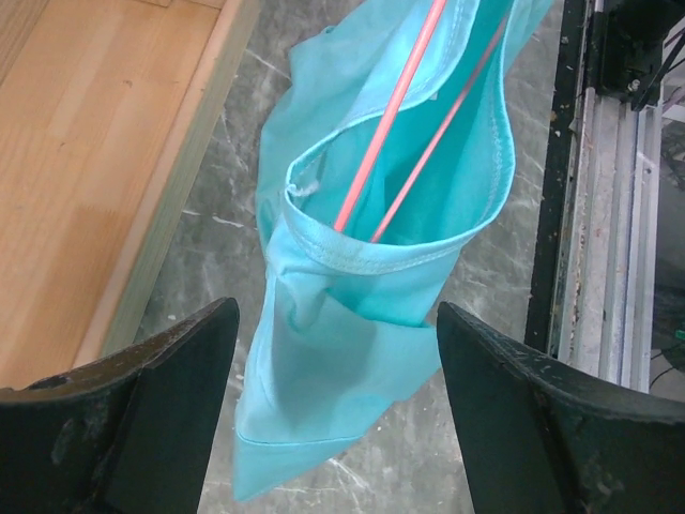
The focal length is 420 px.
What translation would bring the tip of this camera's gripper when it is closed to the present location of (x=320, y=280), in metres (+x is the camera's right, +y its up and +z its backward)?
(-0.010, 0.011, -0.022)

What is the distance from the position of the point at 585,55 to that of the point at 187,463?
0.592 meters

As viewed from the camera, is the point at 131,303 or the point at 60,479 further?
the point at 131,303

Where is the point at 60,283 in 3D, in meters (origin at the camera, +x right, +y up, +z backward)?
(-0.255, -0.021, -0.376)

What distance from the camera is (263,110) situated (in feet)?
1.450

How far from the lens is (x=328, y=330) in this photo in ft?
0.621

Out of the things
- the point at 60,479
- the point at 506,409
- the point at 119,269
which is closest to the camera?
the point at 60,479

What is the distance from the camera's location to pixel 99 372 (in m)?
0.085

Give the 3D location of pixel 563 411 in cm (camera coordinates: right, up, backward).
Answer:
(3.5, -2.4, -6.6)

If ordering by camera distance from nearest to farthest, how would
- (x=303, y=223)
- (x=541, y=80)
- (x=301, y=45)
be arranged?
1. (x=303, y=223)
2. (x=301, y=45)
3. (x=541, y=80)

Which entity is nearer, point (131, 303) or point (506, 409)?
point (506, 409)

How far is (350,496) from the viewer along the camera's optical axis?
35.1cm

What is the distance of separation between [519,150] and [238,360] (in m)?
0.360

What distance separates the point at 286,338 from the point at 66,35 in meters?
0.462

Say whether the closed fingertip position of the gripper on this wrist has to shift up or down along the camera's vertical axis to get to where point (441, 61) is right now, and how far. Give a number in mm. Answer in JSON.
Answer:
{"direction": "up", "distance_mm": 100}

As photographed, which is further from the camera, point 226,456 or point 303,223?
point 226,456

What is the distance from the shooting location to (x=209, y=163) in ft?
1.383

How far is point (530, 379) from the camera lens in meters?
0.081

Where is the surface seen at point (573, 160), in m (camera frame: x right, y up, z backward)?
(0.257, 0.111, -0.461)

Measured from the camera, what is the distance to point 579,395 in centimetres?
7.2

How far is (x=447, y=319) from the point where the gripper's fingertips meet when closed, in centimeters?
3.6

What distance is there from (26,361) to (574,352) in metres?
0.496

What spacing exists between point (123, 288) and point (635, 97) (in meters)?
0.562

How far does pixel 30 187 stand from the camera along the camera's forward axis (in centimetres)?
39.7

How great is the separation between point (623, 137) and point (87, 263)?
57.1 centimetres

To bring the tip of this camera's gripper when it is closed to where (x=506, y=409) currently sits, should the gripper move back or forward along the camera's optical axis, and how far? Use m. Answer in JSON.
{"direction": "back", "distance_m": 0.062}

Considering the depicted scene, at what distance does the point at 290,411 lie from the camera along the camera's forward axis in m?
0.218
